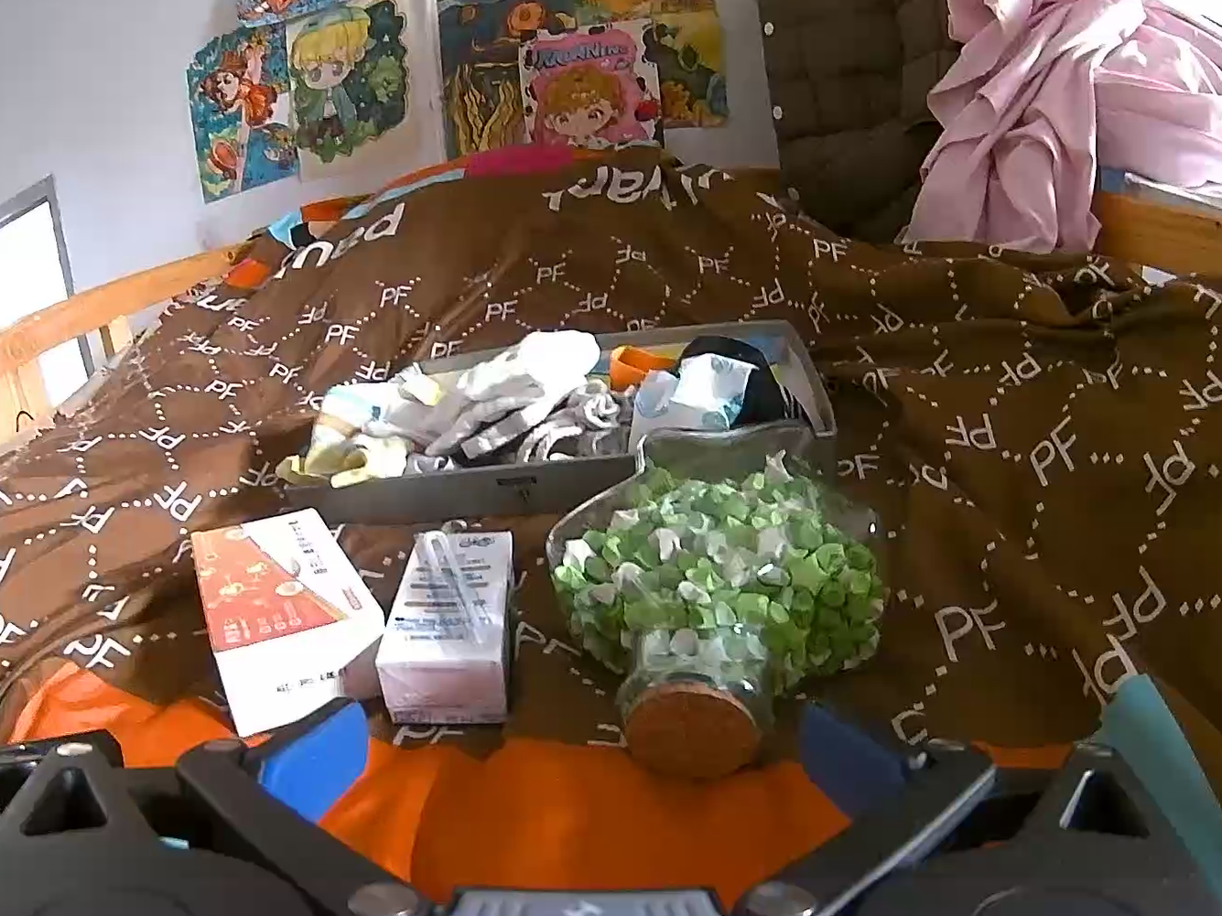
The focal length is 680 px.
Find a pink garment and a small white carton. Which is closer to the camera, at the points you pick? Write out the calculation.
Pink garment: at (1062, 107), depth ≈ 37.3 cm
Small white carton: at (453, 629), depth ≈ 28.6 cm
Depths: 28.6 < 37.3
Closer to the camera: small white carton
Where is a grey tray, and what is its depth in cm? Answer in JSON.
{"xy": [430, 501], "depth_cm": 40.6}
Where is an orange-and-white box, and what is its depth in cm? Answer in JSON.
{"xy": [275, 610], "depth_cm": 27.5}
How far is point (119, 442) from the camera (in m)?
0.46
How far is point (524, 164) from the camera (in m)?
0.81
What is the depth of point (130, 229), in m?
1.20
